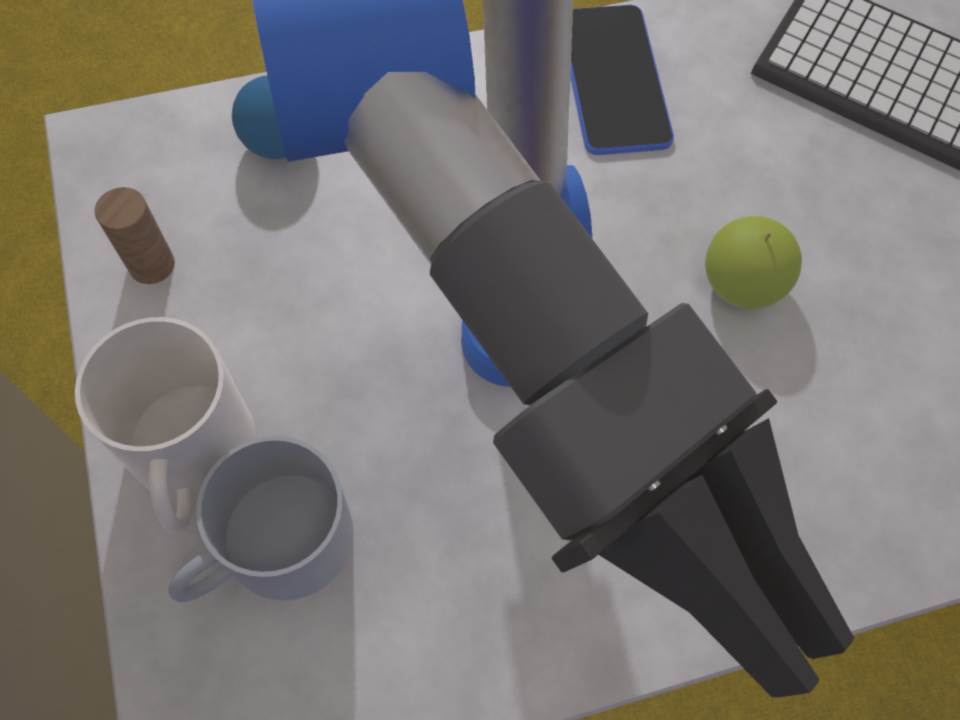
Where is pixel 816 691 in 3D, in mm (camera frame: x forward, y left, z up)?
(1512, -535, -527)

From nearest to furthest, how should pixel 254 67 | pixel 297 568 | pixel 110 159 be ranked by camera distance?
pixel 297 568, pixel 110 159, pixel 254 67

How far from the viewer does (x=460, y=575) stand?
26.01 inches

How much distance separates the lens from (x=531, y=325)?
0.930ft

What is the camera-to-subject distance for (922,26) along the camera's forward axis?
86.6 centimetres

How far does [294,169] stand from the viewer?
0.796 metres

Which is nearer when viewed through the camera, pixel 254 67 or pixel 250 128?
pixel 250 128

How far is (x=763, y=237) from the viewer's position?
0.705 m

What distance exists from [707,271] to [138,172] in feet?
1.546

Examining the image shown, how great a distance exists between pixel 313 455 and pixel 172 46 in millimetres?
1661

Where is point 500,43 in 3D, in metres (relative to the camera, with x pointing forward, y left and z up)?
(0.471, -0.010, 0.157)

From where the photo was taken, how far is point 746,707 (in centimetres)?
149.9

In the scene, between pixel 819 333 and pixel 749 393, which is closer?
pixel 749 393

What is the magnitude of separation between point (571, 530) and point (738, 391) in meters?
0.072

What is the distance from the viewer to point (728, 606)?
280mm

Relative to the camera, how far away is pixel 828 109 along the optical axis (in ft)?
2.748

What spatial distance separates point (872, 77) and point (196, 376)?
0.626 m
